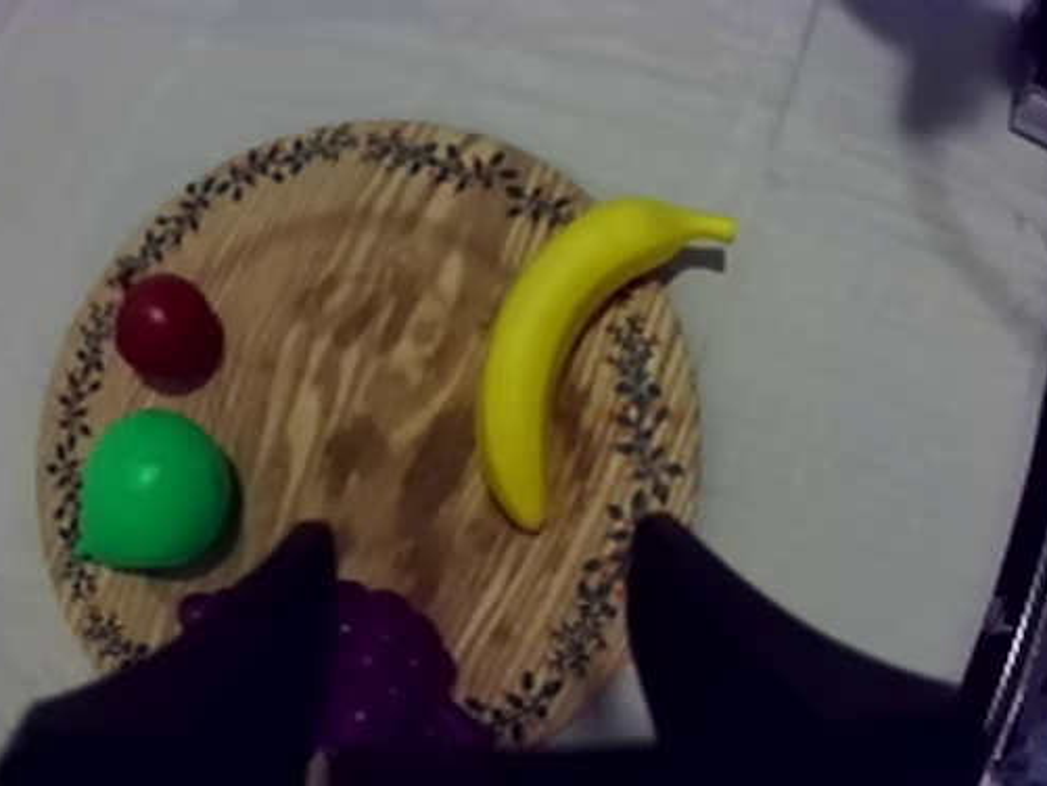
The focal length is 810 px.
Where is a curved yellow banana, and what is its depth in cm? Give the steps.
Pixel: (550, 356)
Edges: (483, 466), (668, 203)
Apparent size = √((668 − 483)² + (466 − 203)²) = 322 px
Real size ≈ 13.8 cm
Depth = focal length × real size ÷ apparent size = 810 × 13.8 ÷ 322 = 34.7 cm
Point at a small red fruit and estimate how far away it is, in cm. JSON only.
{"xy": [168, 327], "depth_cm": 36.3}
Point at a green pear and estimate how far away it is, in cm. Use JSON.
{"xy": [153, 486], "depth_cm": 32.6}
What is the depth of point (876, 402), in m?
0.326
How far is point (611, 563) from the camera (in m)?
0.324
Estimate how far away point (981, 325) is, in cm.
32.5
